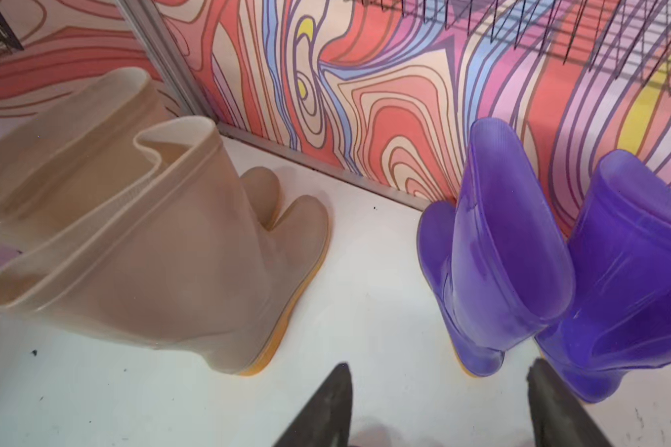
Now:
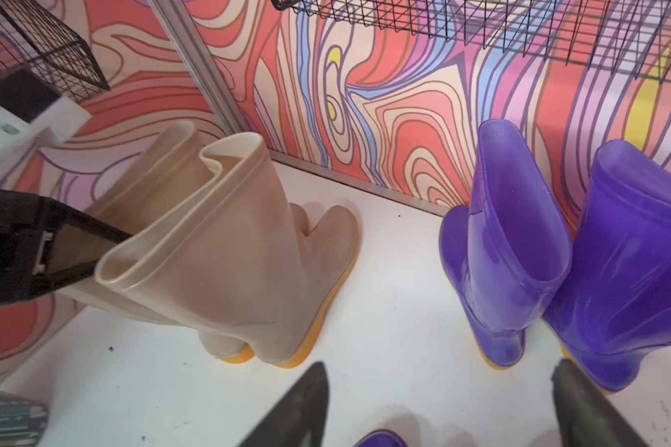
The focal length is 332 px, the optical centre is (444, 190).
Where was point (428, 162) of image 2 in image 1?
[408, 152]
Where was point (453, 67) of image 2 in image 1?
[441, 53]
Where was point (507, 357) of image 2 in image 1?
[486, 368]
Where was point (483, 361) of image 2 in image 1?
[460, 370]
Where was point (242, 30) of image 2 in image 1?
out of view
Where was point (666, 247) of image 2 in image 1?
[668, 271]
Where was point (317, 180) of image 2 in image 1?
[284, 164]
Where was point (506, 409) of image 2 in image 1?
[482, 420]
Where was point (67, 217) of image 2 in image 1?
moved
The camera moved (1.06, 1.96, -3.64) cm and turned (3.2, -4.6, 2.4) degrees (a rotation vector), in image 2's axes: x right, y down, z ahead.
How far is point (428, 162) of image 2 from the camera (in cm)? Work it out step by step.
Same point in image 1: (408, 152)
Lens distortion: small
Without the rotation = (408, 152) rotated by (-3.2, 4.6, -2.4) degrees = (434, 172)
Shift in y = 172 - 162 = 10 px
Pixels from centre = 172 - 190 = -18 px
Depth = (focal length * move down - pixels from centre * move ahead) / shift = (332 * 1.96 - (-18) * (-3.64)) / 10 = (650.72 - 65.52) / 10 = 585.2 / 10 = 58.5 cm
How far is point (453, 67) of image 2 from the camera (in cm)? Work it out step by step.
Same point in image 1: (441, 53)
Lens distortion: small, but non-square pixels can throw off triangulation
Estimated depth: about 46.0 cm
